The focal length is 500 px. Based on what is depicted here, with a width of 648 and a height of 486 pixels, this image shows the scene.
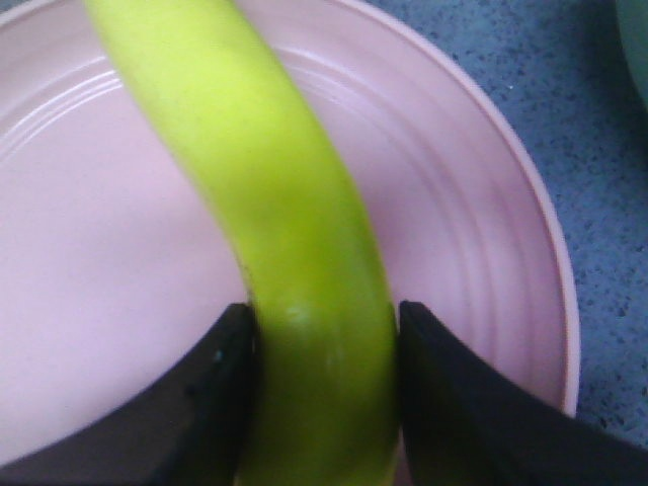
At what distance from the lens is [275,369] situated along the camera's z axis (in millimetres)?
105

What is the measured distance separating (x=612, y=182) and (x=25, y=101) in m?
0.19

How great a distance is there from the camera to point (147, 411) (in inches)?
2.72

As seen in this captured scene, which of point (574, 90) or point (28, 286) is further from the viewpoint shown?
point (574, 90)

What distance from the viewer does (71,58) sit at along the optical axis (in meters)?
0.16

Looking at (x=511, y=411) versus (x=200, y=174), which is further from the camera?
(x=200, y=174)

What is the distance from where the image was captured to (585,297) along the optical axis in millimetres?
160

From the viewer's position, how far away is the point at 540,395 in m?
0.14

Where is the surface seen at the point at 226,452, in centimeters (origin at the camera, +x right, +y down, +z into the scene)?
(-1.6, 3.8, 8.4)

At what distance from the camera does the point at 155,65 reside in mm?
112

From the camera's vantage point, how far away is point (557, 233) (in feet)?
0.47

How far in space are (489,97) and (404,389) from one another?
0.12 metres

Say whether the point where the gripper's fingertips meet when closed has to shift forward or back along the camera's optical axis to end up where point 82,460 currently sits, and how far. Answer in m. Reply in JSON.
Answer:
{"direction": "back", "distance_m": 0.061}

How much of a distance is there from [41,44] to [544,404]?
16.7cm

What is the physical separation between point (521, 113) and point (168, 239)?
0.13m

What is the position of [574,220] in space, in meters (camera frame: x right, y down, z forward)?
(0.083, -0.001, 0.167)

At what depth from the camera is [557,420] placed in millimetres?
67

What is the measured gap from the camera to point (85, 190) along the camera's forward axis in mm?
154

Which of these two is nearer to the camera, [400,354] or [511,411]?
[511,411]

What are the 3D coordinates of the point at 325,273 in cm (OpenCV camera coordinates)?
(0.0, 1.1, 10.5)

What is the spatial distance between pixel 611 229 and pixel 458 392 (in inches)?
4.75

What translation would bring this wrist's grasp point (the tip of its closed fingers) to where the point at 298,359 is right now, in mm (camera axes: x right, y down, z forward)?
(-5, -5, -13)

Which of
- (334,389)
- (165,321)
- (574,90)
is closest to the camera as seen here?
(334,389)

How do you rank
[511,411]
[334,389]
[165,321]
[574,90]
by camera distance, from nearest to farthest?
1. [511,411]
2. [334,389]
3. [165,321]
4. [574,90]

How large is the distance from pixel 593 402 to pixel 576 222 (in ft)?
0.18

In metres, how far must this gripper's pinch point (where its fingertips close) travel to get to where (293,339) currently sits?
0.02

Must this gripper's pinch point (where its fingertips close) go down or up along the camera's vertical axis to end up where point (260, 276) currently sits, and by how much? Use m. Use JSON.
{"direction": "up", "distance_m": 0.021}
